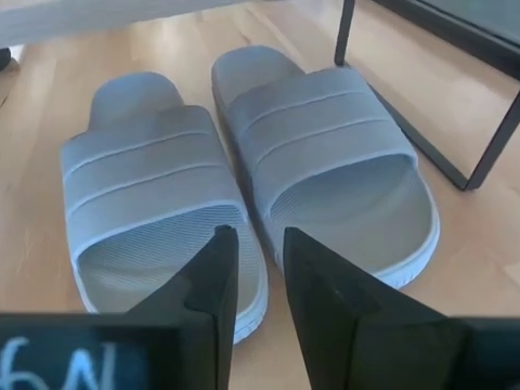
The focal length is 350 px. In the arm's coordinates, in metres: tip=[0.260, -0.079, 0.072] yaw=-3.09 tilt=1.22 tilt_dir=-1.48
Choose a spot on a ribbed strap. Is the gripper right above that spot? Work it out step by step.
Ribbed strap: pixel (312, 125)
Going straight down, the gripper lands at: (267, 366)
Gap right in the picture ≈ 0.035 m
Gap up in the picture ≈ 0.103 m
Picture right, in the arm's axes = (cos(yaw), sin(yaw)) = (cos(-3.09), sin(-3.09)) = (-0.999, -0.052)
Picture up, in the arm's axes = (-sin(yaw), cos(yaw)) = (0.052, -0.999)
Move = gap right × picture right + gap up × picture up = 0.035 × (-0.999, -0.052) + 0.103 × (0.052, -0.999) = (-0.030, -0.105) m
Goal = tip + move = (0.260, -0.079) + (-0.030, -0.105) = (0.230, -0.184) m
Length of the move = √((-0.030)² + (-0.105)²) = 0.109 m
Lined up (within 0.02 m)? 0.109 ≥ 0.02, so no
